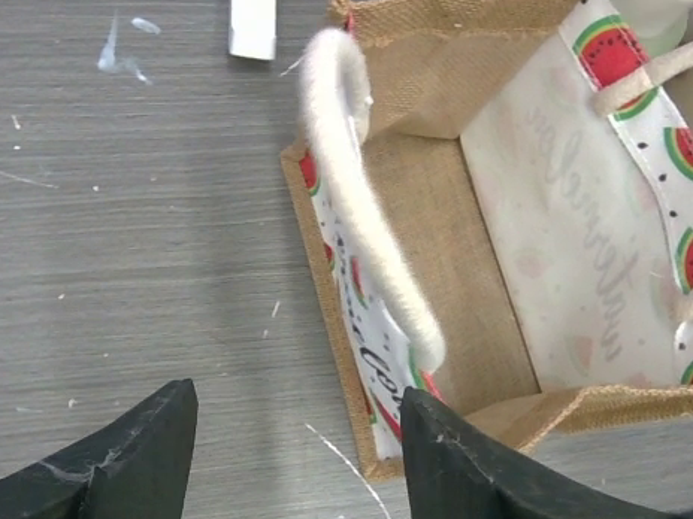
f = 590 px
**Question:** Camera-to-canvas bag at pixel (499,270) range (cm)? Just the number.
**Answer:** 40.0

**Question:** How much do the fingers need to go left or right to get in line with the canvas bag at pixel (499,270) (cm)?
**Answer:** right: 13.4

